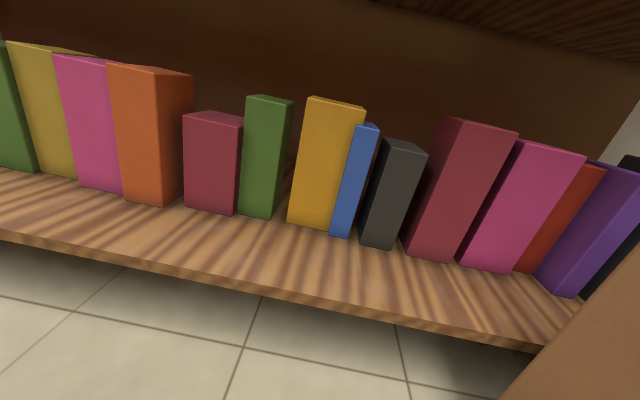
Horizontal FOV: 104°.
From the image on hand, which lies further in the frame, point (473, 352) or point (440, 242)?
point (473, 352)

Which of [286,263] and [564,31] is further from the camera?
[564,31]

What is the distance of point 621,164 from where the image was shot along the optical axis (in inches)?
22.59

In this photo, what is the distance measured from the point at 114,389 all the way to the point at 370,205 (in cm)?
57.4

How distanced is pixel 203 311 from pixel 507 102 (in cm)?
118.7

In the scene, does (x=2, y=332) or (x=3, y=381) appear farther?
(x=2, y=332)

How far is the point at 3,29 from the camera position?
0.947 metres

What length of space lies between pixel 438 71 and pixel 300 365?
998 millimetres

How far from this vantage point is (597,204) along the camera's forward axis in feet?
1.735

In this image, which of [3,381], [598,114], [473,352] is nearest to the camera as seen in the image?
[3,381]

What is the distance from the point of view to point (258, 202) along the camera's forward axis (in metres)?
0.595

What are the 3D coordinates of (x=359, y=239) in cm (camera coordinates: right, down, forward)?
(9.5, 9.5, 60.7)

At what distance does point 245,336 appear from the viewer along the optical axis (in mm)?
557

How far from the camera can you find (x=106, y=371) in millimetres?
447

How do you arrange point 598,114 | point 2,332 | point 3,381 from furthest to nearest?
point 598,114, point 2,332, point 3,381

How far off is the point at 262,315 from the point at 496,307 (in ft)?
1.671

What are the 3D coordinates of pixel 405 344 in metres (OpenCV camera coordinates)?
(0.212, 0.358, 0.623)

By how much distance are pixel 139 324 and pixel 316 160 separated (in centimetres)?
51.2

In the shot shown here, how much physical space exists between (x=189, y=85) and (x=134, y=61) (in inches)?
24.88

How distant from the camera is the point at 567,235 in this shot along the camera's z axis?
0.576 m

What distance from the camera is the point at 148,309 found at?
567 millimetres

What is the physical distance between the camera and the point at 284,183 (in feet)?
2.773

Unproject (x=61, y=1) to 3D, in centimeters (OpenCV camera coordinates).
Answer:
(-91.8, -70.5, 89.5)
